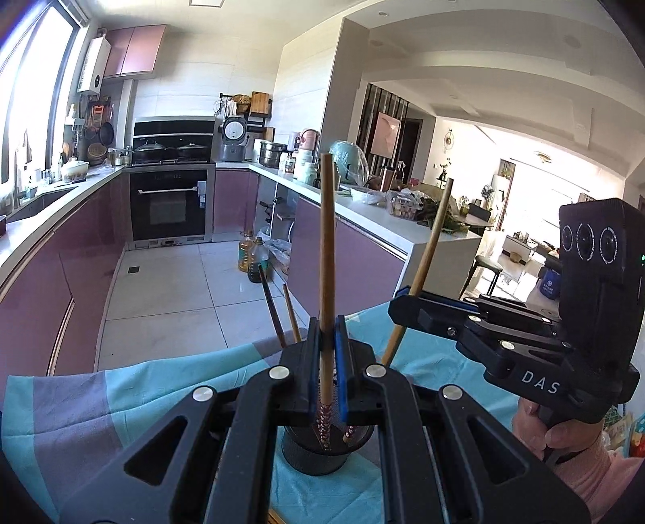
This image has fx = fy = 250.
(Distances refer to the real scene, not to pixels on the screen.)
How long would a straight line from the point at x=510, y=164 to the point at x=269, y=397 be? Answer: 6.15 meters.
need distance the point at x=304, y=351 to the point at x=259, y=105 Answer: 2.87 meters.
With the point at x=338, y=142 as zero, what's the depth of the point at x=426, y=167? Answer: 2.51 meters.
how far is it the point at x=213, y=333 to the point at x=338, y=142 Answer: 1.48 meters.
The point at x=510, y=164: less than 8 meters from camera? Answer yes or no. Answer: Yes.
Depth of the point at x=259, y=105 from the viewer? Answer: 2.27 meters.
For this image, determine the depth of the point at x=304, y=351. Answer: 0.09 meters.
Between the point at x=269, y=397 and the point at x=213, y=333, how much farther out is the latter? Answer: 1.20 meters.
